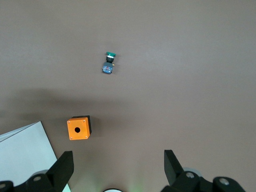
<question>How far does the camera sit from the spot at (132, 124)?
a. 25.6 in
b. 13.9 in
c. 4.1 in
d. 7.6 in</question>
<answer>a</answer>
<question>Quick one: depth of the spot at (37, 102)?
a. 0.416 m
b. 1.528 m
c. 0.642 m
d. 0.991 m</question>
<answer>c</answer>
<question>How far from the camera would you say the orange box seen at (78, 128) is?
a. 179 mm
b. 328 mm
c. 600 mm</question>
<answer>c</answer>
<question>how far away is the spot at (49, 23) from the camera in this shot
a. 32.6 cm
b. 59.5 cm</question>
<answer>b</answer>
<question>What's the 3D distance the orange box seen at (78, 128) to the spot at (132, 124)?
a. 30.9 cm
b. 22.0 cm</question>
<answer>b</answer>
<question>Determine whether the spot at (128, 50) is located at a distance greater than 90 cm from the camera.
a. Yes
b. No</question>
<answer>b</answer>
